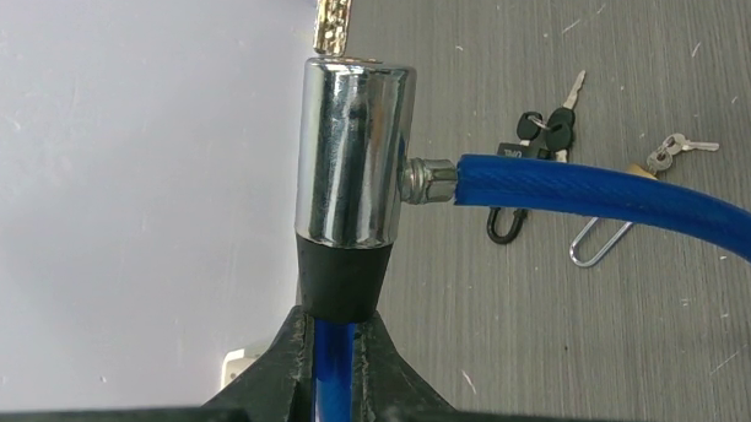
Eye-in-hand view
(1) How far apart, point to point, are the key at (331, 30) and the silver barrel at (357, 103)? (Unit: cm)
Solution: 2.1 centimeters.
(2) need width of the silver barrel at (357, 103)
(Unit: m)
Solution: 0.023 meters.
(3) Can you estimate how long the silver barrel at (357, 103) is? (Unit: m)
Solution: 0.039 meters.
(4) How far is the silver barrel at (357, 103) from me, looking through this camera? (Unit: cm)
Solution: 10.6 centimeters.
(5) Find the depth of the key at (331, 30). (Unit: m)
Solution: 0.115 meters.
